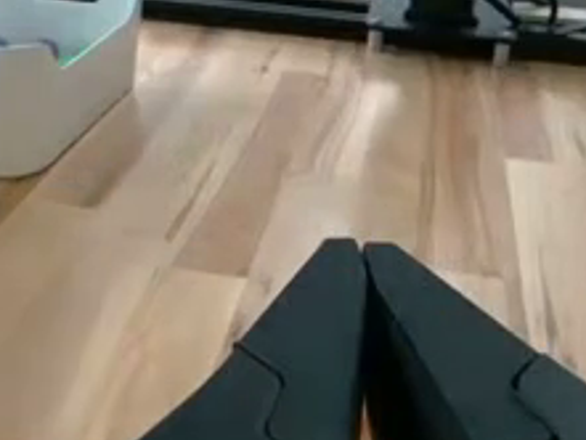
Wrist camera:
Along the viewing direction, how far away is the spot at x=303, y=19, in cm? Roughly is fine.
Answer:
74 cm
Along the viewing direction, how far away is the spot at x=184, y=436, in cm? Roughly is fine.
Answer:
6 cm
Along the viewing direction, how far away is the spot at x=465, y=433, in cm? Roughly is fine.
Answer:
7 cm
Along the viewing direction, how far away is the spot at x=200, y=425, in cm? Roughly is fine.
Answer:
6 cm
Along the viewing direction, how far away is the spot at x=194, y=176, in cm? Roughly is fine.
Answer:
50 cm
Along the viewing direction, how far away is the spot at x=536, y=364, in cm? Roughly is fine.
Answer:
7 cm
